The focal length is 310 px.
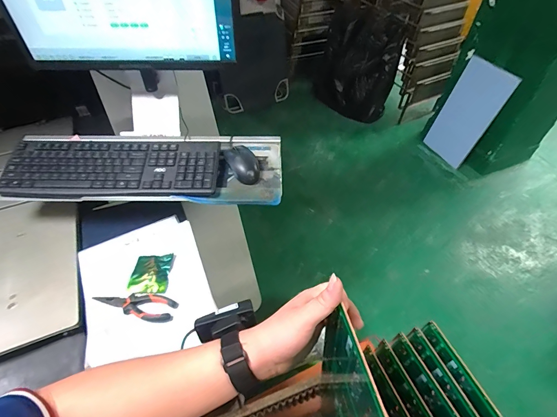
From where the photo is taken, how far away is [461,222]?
185.0 centimetres

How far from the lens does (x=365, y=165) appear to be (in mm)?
2183

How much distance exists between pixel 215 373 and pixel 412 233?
168.4 centimetres

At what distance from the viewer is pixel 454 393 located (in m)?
0.445

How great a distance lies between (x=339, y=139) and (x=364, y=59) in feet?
1.825

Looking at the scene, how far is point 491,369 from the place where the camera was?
1.328m

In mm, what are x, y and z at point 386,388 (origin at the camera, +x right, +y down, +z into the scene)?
(157, 262, 448)

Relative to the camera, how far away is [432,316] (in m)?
1.476

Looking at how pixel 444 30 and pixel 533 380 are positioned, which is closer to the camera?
pixel 533 380

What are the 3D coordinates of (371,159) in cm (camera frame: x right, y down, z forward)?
(65.2, -34.4, 221.7)

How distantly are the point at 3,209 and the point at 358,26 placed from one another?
219.7 cm

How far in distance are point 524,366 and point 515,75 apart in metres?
1.451

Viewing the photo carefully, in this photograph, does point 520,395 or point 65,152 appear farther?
point 520,395

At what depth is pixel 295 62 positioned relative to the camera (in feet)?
8.463

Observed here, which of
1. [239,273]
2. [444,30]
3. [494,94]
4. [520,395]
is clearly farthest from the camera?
[444,30]

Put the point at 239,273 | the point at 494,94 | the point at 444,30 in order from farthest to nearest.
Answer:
the point at 444,30 > the point at 494,94 > the point at 239,273

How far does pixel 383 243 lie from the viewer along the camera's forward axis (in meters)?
1.752

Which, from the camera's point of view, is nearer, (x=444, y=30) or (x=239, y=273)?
(x=239, y=273)

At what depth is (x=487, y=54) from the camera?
1801 mm

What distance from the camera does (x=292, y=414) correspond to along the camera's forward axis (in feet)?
2.404

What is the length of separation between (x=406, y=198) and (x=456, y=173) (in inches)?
16.57

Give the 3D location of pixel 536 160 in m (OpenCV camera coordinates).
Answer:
(1.728, -0.321, 2.142)

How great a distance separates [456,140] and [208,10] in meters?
1.961
